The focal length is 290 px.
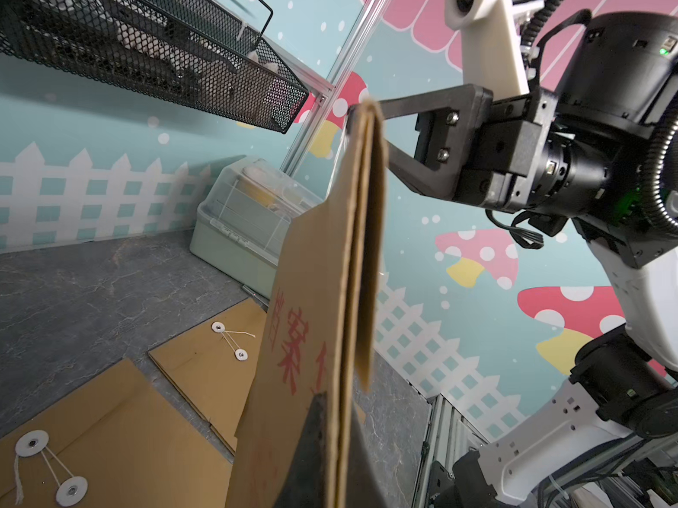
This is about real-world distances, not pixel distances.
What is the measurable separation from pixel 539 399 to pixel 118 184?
1.01m

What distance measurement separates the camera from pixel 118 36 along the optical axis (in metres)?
0.26

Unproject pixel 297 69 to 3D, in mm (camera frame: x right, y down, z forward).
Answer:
(-94, -392, 645)

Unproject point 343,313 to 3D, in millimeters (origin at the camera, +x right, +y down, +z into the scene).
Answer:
(1, 16, 83)

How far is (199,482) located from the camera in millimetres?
364

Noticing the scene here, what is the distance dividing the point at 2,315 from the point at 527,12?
61.9cm

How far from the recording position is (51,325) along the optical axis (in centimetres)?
38.9

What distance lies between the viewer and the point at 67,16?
21.8cm

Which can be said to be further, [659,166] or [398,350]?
[398,350]

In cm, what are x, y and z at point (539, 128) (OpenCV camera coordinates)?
(11.2, -6.6, 16.3)

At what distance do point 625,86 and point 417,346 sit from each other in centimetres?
71.7

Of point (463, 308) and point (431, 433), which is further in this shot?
point (463, 308)

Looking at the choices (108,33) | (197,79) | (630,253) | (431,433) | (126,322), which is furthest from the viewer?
(431,433)

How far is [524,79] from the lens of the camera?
0.18 meters

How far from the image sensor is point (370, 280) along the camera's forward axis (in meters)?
0.09

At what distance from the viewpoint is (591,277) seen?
0.63 meters

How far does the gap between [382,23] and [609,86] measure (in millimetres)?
711

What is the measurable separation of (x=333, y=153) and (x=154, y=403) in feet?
2.26

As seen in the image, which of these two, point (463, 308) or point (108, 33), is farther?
point (463, 308)

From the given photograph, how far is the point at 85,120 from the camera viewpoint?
42.2cm

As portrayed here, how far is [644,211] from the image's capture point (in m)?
0.21

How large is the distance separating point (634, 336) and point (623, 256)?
6.06 inches

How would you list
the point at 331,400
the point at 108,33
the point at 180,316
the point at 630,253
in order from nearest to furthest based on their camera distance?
the point at 331,400 < the point at 630,253 < the point at 108,33 < the point at 180,316
